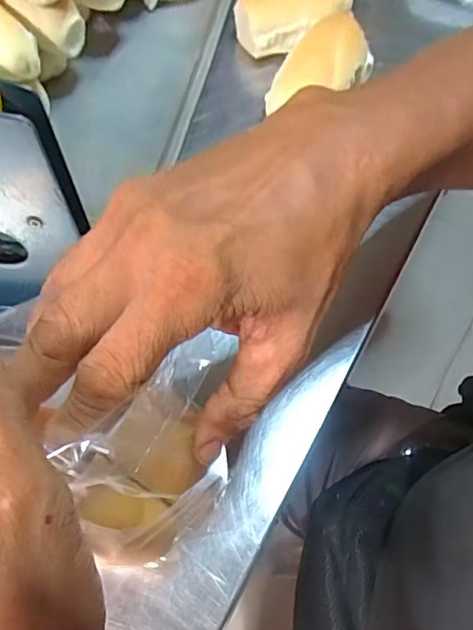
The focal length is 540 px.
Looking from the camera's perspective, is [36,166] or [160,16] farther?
[160,16]

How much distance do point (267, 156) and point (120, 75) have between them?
30.0 cm

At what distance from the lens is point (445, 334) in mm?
1154

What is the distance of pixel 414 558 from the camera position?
1.124 ft

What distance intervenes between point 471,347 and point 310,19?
866 mm

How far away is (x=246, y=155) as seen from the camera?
0.22 m

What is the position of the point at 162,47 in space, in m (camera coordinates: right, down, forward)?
(-0.059, -0.188, 0.491)

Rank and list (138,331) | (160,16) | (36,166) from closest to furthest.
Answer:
1. (138,331)
2. (36,166)
3. (160,16)

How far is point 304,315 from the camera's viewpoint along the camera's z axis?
0.21 metres

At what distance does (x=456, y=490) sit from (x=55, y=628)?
0.31 m

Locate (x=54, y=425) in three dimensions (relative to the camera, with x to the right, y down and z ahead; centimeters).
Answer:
(-6.2, 4.0, 17.8)

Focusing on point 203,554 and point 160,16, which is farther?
point 160,16

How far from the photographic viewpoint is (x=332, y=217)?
0.684 ft

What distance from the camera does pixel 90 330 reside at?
19.1 centimetres

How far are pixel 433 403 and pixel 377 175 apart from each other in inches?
39.08

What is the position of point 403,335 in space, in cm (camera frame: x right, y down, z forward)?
(34.0, 6.4, 114.0)

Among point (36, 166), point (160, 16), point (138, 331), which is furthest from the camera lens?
point (160, 16)

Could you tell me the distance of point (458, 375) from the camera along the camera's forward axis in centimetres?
113.7

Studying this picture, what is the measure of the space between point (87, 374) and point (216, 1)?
0.41 metres

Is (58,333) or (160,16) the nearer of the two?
(58,333)

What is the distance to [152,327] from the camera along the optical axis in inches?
7.02

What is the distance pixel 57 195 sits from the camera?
10.83 inches

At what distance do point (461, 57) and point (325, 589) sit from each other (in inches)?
13.96
